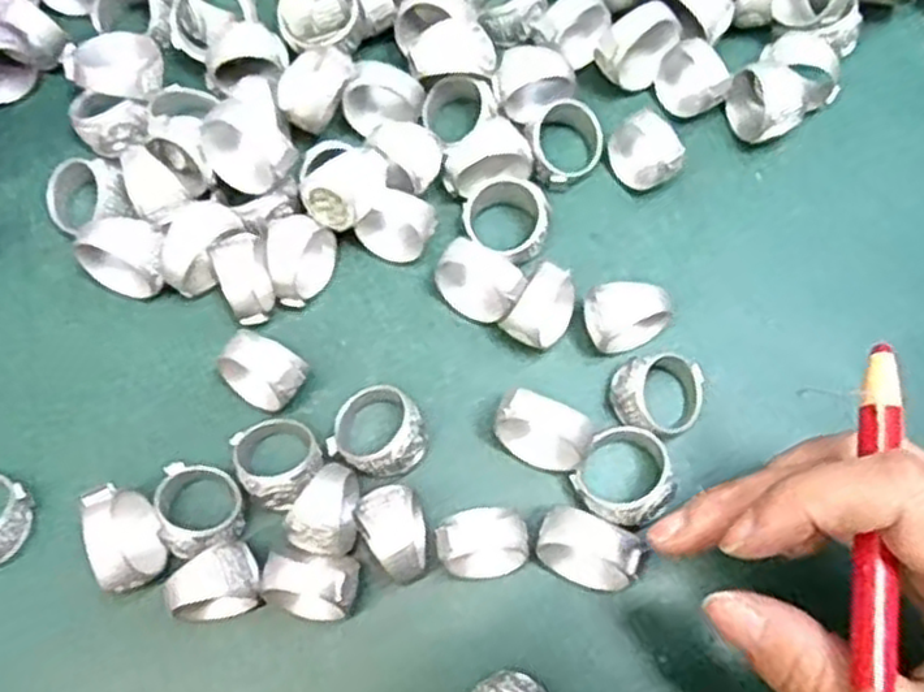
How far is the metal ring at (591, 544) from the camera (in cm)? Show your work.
Edge pixels: (538, 530), (637, 573)
Real size ~ 2.9 cm
Size in the image = sqrt((637 - 538)**2 + (573 - 530)**2) = 108 px
Focal length ~ 910 px
Distance = focal length * real size / size in the image = 910 * 2.9 / 108 = 24.4 cm
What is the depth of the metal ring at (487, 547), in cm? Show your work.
Edge pixels: (435, 543), (529, 543)
Real size ~ 2.6 cm
Size in the image = 529 - 435 = 94 px
Distance = focal length * real size / size in the image = 910 * 2.6 / 94 = 25.2 cm
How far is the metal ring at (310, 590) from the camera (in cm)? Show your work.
Edge pixels: (260, 584), (359, 584)
Real size ~ 2.7 cm
Size in the image = 359 - 260 = 99 px
Distance = focal length * real size / size in the image = 910 * 2.7 / 99 = 24.8 cm
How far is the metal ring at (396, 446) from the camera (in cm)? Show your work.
Edge pixels: (326, 440), (426, 439)
Real size ~ 2.9 cm
Size in the image = sqrt((426 - 326)**2 + (440 - 439)**2) = 100 px
Distance = focal length * real size / size in the image = 910 * 2.9 / 100 = 26.4 cm
